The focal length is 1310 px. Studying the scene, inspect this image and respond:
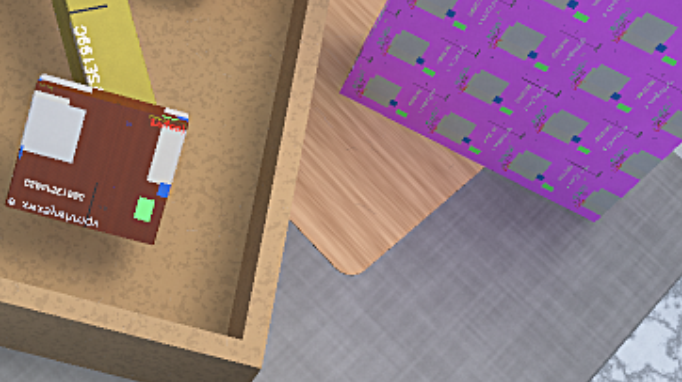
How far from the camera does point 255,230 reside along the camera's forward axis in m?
0.830

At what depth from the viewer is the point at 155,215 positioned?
779mm

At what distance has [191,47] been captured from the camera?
918mm

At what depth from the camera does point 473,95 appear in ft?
2.898

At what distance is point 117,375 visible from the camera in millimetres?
801

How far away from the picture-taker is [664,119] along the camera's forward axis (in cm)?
83.3

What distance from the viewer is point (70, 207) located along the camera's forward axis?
2.533 feet

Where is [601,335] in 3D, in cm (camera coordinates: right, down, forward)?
(17.6, 9.8, 91.3)

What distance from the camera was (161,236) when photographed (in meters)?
0.848

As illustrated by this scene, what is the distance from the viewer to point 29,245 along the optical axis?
32.27 inches
